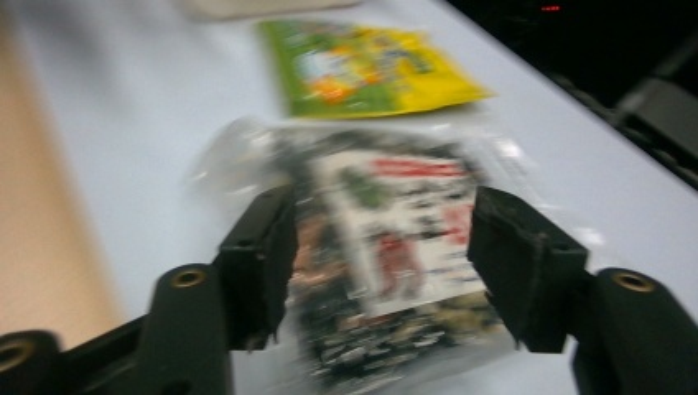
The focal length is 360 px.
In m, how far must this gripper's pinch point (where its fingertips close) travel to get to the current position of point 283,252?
0.039

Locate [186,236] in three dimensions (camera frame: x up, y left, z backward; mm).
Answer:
(-22, 90, -199)

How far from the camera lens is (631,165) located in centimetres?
37.4

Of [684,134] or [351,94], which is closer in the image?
[351,94]

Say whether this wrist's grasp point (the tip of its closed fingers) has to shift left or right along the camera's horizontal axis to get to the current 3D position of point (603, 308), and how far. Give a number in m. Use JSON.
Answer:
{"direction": "right", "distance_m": 0.034}

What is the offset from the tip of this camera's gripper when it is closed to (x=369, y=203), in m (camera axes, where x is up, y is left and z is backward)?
(0.003, -0.003, -0.094)

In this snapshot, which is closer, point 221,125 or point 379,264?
point 379,264

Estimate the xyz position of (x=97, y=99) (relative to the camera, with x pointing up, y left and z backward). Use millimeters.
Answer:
(67, 172, -244)

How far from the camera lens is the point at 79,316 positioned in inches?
6.98

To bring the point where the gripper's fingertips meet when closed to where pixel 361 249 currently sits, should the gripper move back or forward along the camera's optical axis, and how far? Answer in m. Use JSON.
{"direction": "forward", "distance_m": 0.075}

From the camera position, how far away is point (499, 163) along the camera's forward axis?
1.036 feet

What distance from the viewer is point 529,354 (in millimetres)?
206

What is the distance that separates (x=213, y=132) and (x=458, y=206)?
6.89 inches

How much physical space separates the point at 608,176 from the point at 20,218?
46.4 centimetres

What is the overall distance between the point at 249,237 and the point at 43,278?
0.180 m

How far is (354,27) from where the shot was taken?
1.205 ft

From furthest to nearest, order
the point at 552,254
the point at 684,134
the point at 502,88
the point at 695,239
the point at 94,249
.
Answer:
1. the point at 684,134
2. the point at 502,88
3. the point at 695,239
4. the point at 94,249
5. the point at 552,254

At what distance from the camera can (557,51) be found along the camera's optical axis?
1.854 metres

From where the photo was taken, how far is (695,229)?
330mm

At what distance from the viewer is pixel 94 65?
0.263 metres

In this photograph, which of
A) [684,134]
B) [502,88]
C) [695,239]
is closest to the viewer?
[695,239]

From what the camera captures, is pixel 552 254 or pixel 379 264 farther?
pixel 379 264

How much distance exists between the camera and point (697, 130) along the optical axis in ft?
4.280

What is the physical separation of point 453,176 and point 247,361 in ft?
0.565

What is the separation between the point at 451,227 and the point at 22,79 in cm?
30.4

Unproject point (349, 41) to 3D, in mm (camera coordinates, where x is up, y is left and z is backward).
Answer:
(144, -1, -333)

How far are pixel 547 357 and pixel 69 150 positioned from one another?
0.310m
